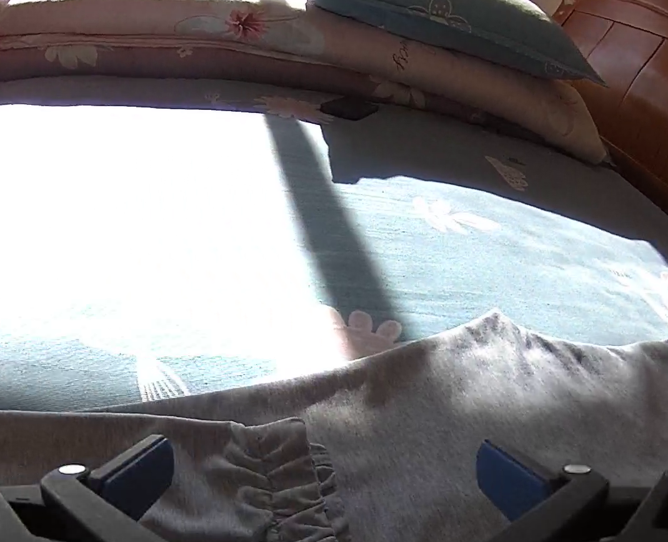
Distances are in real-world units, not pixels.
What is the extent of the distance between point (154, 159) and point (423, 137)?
1.606 feet

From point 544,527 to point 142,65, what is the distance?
1021mm

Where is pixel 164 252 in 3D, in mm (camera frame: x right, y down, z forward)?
(-147, -19, 389)

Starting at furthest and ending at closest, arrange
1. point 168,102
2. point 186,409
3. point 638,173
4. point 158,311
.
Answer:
point 638,173, point 168,102, point 158,311, point 186,409

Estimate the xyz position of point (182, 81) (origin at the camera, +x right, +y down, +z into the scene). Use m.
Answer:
(-0.297, -0.387, 0.846)

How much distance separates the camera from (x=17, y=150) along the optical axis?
510 millimetres

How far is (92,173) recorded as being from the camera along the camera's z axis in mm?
484

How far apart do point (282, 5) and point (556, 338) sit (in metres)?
0.838

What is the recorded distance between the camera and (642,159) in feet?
3.282

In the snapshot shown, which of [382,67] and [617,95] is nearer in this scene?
[382,67]

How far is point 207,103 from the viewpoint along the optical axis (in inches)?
29.36

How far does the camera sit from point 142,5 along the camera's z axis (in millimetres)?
802

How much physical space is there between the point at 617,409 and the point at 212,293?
0.352m

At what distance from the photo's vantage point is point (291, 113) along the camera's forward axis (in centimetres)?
77.5

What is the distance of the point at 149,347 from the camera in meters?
0.300

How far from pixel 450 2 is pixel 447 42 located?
94 mm

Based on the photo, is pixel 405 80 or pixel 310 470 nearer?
pixel 310 470

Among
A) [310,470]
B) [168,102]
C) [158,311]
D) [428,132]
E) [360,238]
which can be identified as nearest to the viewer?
[310,470]

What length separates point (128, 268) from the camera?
36.1cm

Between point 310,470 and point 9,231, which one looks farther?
point 9,231

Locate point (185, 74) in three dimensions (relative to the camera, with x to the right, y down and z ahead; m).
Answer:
(-0.303, -0.417, 0.878)

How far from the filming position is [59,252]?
360mm

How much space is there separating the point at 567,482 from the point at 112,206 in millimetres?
457
